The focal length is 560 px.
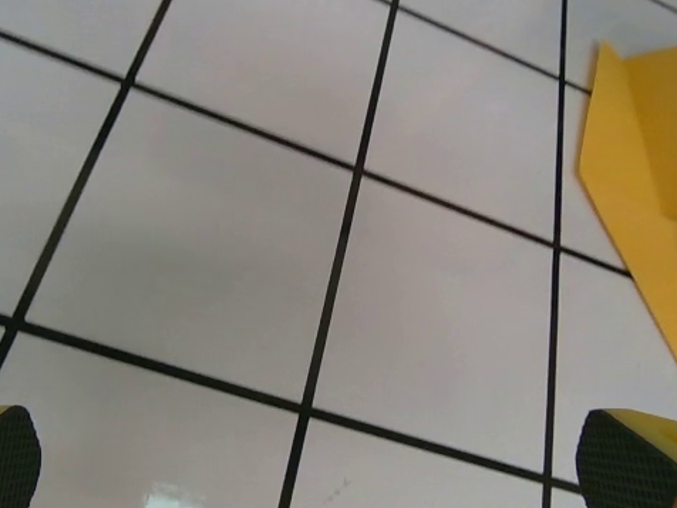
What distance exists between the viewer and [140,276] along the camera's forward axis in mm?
191

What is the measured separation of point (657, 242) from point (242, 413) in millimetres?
218

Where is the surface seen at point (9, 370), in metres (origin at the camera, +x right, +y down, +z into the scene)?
(-0.101, 0.036, 0.167)

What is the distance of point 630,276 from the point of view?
274 mm

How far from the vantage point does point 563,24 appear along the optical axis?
0.320m

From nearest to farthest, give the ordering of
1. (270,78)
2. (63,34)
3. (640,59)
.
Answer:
(63,34), (270,78), (640,59)

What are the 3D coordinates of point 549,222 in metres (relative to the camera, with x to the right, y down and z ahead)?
(0.097, -0.015, 0.267)

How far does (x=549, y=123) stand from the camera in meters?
0.289

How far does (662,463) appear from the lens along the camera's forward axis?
0.254 ft

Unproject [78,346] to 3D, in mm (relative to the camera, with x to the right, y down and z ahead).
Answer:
(-84, 30, 177)

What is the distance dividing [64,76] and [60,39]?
0.017 m

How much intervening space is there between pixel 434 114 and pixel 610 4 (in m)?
0.167

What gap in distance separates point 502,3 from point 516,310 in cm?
17.4

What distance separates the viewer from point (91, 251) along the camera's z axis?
188 mm

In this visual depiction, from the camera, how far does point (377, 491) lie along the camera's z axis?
0.648 feet

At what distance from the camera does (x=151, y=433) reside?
17.7 cm

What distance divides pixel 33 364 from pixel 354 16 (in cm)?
20.5

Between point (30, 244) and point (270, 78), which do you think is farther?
point (270, 78)

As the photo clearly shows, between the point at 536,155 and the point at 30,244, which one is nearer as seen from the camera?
the point at 30,244

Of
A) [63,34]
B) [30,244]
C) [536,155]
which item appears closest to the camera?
[30,244]

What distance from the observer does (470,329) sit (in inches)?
9.13

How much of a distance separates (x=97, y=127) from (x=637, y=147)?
268 millimetres

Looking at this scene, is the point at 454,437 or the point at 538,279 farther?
the point at 538,279
